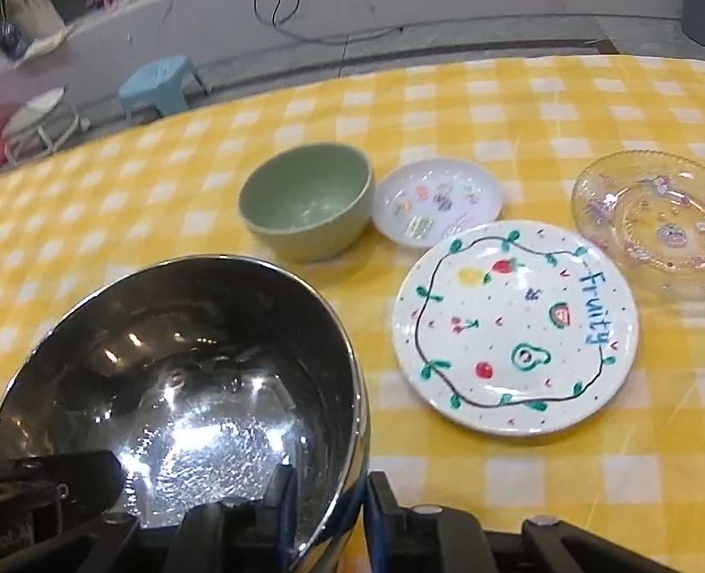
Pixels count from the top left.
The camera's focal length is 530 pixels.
Q1. Could you estimate how far the spot at (237, 166) is from the camera? A rough figure will do.
A1. 51 cm

Q2. In this picture, how far from the camera is the spot at (354, 107)? A rough figure will do.
A2. 53 cm

Q3. The spot at (412, 216) further away than the spot at (241, 442)? Reply YES or NO.
A3. YES

Q4. Distance of the spot at (409, 383) from the lens? A rough figure will do.
A4. 32 cm

Q5. Is the spot at (106, 91) nearer than 300 cm to the camera or not? Reply YES or NO.
A5. YES

Q6. Give the depth of the spot at (332, 259) relative to the camera. A rough figure will do.
A6. 40 cm

Q7. distance the spot at (106, 91) and the spot at (237, 166)
A rough figure will do.
A7. 168 cm

